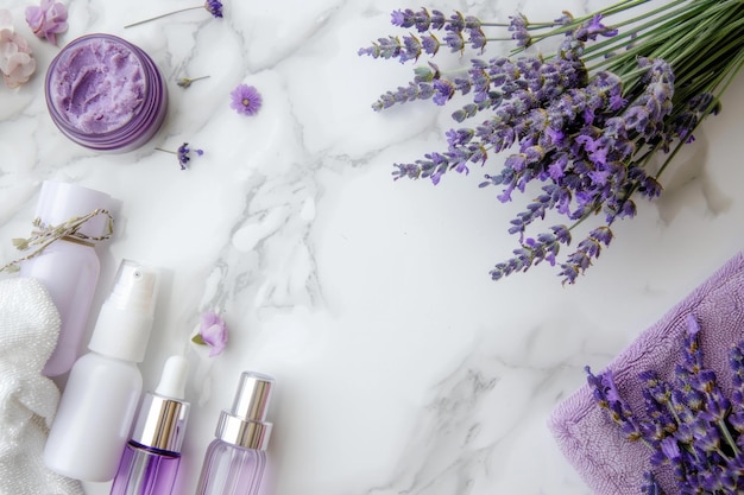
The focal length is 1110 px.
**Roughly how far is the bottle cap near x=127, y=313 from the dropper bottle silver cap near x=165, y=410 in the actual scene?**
53 millimeters

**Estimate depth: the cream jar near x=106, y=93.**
581 millimeters

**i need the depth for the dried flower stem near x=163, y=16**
605 millimeters

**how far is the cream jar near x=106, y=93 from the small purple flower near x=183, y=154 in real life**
52 millimeters

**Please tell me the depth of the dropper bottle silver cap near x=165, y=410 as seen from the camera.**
564 millimeters

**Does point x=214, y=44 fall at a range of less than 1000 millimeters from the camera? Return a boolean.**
True

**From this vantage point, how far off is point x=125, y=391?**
575 millimeters

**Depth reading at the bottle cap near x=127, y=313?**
569 millimeters

